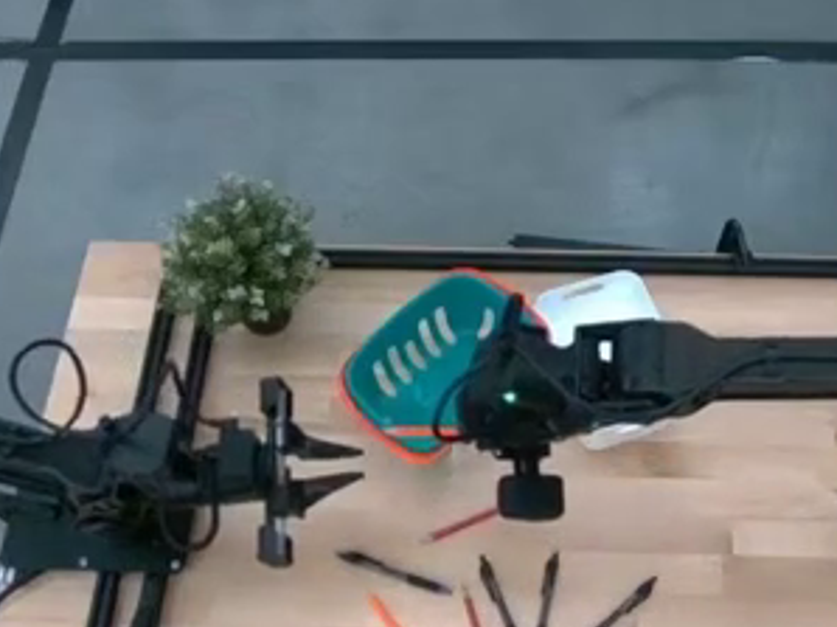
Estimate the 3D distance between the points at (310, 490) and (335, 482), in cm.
2.5
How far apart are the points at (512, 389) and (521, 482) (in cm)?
13.2
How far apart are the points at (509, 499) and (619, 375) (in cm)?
18.1
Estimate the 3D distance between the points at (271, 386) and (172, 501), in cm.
14.4
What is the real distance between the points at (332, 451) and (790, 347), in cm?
43.9
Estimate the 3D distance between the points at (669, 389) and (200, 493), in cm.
46.3
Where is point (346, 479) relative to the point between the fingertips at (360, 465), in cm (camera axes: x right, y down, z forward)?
-1.1, 1.3, -1.2
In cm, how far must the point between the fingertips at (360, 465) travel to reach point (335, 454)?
2.7
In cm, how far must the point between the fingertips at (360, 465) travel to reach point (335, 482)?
3.0
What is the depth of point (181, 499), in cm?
85.6
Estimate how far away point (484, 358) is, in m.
0.730
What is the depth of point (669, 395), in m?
0.682
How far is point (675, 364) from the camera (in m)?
0.685
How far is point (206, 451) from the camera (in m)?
0.856
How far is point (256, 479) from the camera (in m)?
0.844
